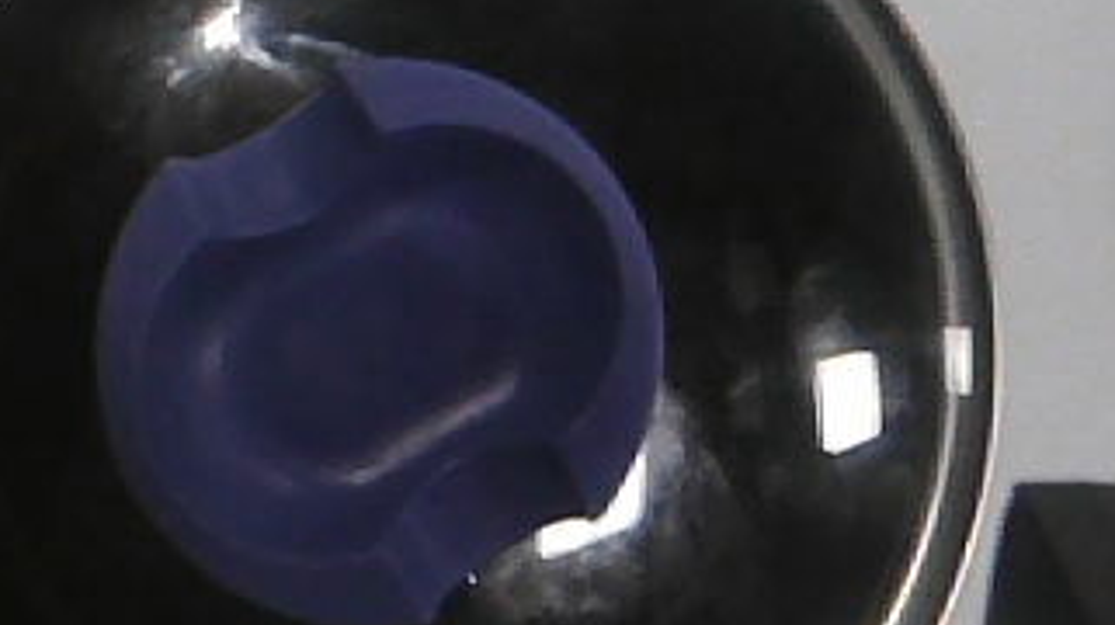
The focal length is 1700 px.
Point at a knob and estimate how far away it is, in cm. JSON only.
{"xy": [380, 335], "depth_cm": 18.7}
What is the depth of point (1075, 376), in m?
0.330
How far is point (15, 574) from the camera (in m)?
0.223
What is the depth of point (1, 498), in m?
0.224
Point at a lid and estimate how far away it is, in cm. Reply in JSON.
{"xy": [738, 123], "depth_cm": 23.5}
